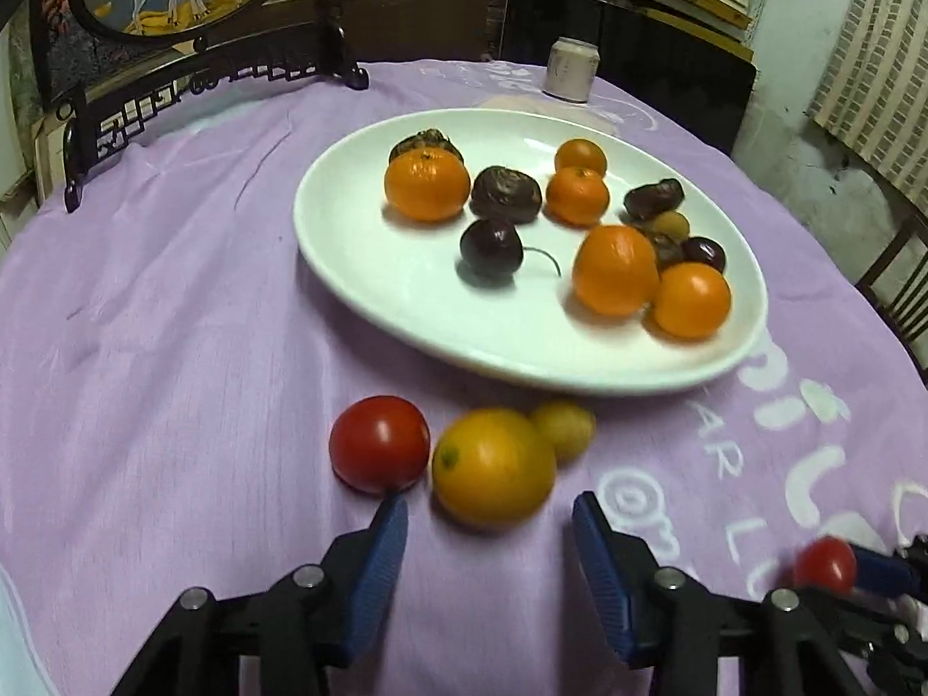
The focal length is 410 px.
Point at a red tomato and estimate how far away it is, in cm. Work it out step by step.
Pixel: (378, 442)
Endpoints: (379, 395), (379, 496)
Size in the image = 496 − 395 = 101 px
Physical size ≈ 3.0 cm
Depth = focal length × physical size ÷ size in the image = 410 × 3.0 ÷ 101 = 12.2 cm
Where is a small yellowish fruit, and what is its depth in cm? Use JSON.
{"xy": [564, 427], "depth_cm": 12.8}
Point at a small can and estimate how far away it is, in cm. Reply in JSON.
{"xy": [571, 68], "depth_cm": 38.7}
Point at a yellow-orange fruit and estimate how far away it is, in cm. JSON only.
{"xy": [492, 467], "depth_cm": 10.6}
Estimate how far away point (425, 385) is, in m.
0.152
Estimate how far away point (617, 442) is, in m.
0.152
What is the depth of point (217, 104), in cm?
31.9
